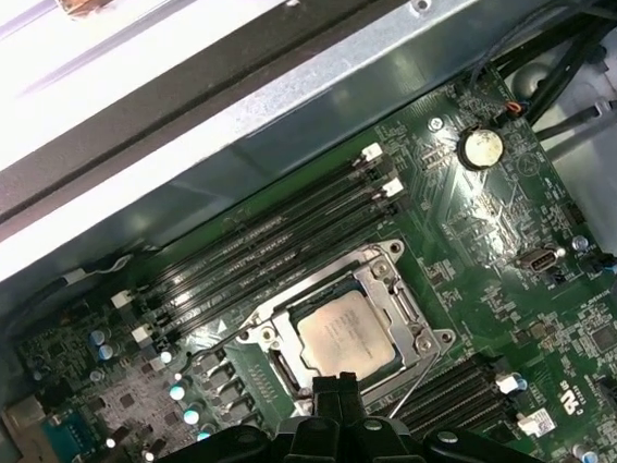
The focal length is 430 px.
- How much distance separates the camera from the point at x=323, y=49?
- 8.3 centimeters
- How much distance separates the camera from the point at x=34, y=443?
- 21.7 centimeters
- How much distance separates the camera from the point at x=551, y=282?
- 23.1 centimeters
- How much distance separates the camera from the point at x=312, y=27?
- 8.1 centimeters
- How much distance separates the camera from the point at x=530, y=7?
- 17.3 centimeters
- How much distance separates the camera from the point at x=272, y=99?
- 8.3 centimeters
